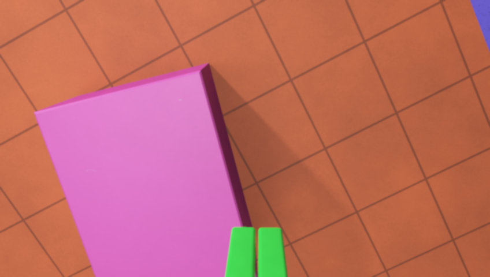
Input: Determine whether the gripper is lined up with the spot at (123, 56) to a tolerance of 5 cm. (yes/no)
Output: No
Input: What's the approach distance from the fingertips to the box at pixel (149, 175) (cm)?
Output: Approx. 6.0 cm.
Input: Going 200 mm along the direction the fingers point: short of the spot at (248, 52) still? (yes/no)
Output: No
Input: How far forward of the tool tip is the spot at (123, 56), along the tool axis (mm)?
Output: I'd say 109 mm.
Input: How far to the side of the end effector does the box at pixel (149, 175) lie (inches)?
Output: Estimate: 1.9 in to the left.
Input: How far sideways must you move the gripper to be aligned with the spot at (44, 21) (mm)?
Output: That's 111 mm to the left.
